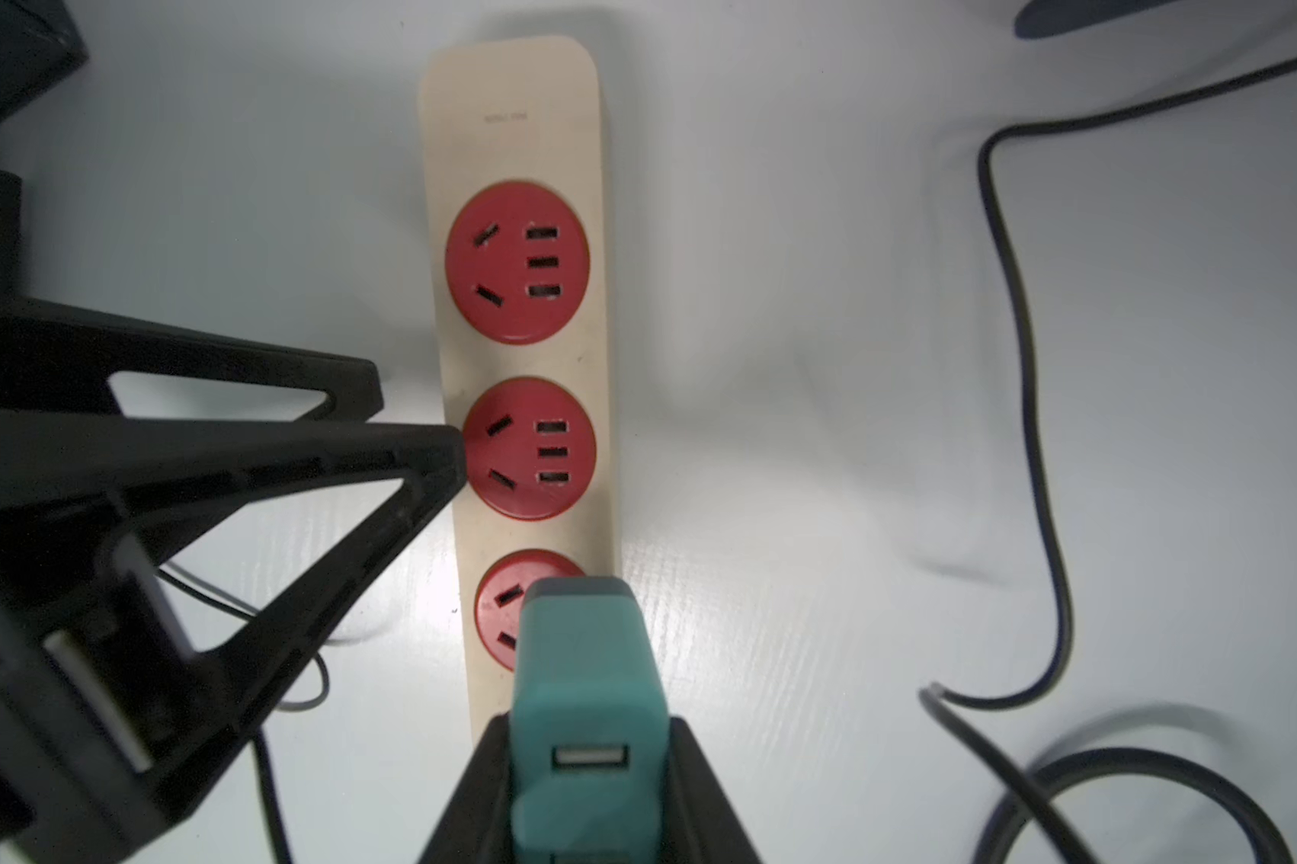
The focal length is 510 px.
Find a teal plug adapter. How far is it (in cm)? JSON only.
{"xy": [579, 659], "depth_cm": 8.8}
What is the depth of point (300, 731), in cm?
19.8
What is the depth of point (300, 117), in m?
0.156
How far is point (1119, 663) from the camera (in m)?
0.162
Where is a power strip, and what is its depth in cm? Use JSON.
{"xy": [514, 95], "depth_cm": 12.3}
